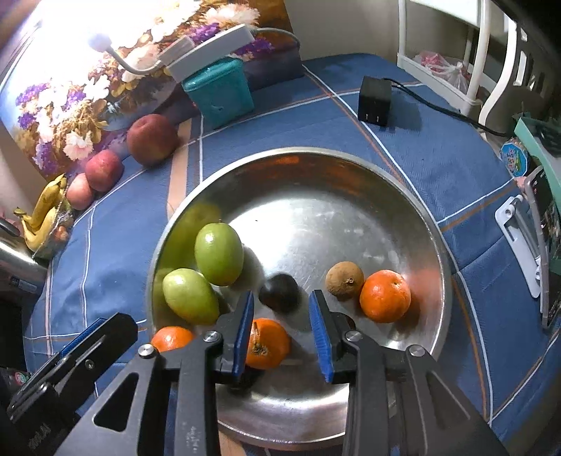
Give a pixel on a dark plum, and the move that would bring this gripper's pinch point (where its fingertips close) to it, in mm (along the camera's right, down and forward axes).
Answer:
[281, 293], offset (0, -2, 11)

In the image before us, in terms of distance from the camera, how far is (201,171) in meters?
0.23

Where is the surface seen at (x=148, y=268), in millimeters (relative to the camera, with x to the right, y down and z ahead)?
(-136, 28, 191)

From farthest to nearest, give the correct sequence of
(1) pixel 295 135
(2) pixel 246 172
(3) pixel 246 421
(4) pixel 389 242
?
(1) pixel 295 135, (2) pixel 246 172, (4) pixel 389 242, (3) pixel 246 421

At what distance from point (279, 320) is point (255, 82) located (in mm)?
337

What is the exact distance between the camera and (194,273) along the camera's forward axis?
15.4 cm

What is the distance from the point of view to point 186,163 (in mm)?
238

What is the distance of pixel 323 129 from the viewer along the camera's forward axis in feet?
0.71

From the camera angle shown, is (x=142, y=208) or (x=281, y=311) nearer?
(x=281, y=311)

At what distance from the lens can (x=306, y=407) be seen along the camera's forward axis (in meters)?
0.12

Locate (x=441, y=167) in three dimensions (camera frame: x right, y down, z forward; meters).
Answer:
(0.171, -0.078, 0.170)

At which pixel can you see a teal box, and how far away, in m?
[219,91], 0.212 m

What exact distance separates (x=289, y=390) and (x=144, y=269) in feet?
0.59

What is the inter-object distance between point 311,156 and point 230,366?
6.26 inches

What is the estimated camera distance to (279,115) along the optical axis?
241 mm

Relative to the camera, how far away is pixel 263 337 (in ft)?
0.40

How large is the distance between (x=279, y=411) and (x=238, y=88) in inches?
13.22

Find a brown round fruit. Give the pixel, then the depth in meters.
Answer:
(344, 281), 0.131 meters

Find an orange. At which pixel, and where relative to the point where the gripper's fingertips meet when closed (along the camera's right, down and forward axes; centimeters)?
(385, 295), offset (6.3, -0.3, -1.3)

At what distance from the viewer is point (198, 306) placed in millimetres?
140

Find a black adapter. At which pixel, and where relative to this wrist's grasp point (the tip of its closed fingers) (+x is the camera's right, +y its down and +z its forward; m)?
(374, 102), offset (0.101, -0.186, 0.050)
